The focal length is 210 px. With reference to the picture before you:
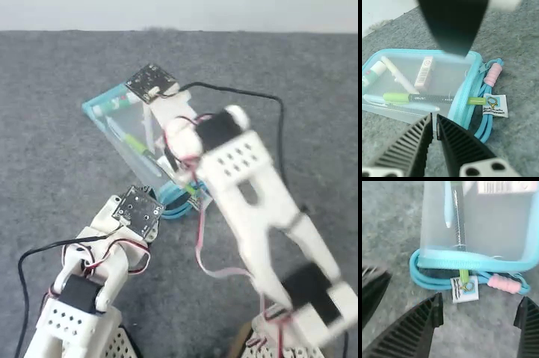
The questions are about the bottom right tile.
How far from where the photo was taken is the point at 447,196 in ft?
0.737

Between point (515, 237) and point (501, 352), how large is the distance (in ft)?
0.451

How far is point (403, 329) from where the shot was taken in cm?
9.9

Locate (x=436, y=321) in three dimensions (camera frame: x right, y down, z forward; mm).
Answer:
(-8, 30, 123)

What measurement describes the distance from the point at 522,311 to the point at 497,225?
135 mm

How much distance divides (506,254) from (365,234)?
0.511 ft

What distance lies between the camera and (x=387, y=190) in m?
0.223

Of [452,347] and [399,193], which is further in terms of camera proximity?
[452,347]

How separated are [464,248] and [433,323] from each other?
128 mm

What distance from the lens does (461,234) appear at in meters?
0.231

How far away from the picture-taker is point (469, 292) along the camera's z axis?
0.239m

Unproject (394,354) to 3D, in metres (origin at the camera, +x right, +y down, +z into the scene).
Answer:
(-0.022, 0.034, 0.085)

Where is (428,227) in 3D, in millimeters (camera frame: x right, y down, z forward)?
(-23, -46, 229)

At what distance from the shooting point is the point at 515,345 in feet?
0.825

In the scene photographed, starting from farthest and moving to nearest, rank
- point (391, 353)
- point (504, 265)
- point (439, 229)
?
point (439, 229)
point (504, 265)
point (391, 353)

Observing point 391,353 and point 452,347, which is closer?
point 391,353

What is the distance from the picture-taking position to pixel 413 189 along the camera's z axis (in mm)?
223

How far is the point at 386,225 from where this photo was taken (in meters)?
0.229

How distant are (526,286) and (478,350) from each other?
0.095 metres

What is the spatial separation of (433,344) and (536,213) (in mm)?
187

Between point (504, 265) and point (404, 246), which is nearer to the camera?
point (504, 265)

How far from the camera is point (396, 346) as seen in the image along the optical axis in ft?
0.291

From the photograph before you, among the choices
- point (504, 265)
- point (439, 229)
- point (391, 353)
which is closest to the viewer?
point (391, 353)
